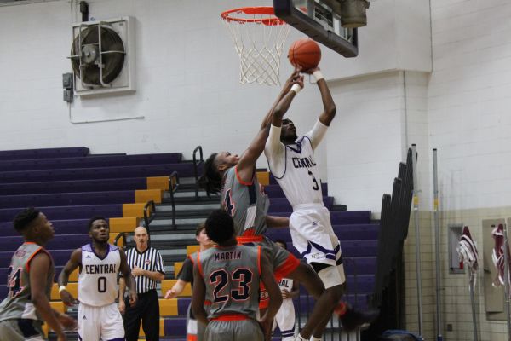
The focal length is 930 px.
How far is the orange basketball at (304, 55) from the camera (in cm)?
814.8
